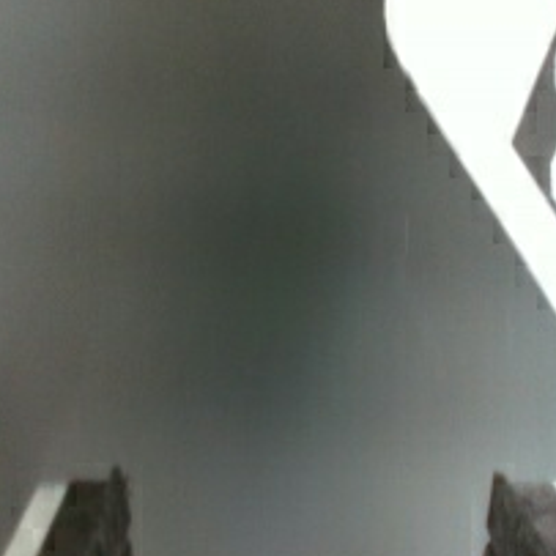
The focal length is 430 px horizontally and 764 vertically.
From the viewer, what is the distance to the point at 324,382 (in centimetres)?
15.7

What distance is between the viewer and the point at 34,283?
5.94 inches

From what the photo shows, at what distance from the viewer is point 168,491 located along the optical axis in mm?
154

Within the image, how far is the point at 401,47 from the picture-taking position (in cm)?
16.3

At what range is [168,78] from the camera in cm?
15.6

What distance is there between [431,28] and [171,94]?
9.8 centimetres

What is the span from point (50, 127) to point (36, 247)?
0.96 inches

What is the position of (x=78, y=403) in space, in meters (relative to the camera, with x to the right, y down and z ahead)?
(-0.070, 0.025, 0.152)

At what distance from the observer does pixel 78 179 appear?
0.153 m

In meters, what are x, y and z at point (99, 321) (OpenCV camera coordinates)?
(-0.062, 0.009, 0.152)

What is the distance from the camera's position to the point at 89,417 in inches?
5.99

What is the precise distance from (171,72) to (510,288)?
134 mm

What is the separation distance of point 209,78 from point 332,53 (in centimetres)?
4.6

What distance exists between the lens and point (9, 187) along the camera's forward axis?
0.496 feet

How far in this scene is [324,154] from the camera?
0.525ft

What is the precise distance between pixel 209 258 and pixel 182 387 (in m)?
0.028

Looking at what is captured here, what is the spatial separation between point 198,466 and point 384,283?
0.077m

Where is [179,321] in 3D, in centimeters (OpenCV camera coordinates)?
(-3.5, 0.9, 15.5)
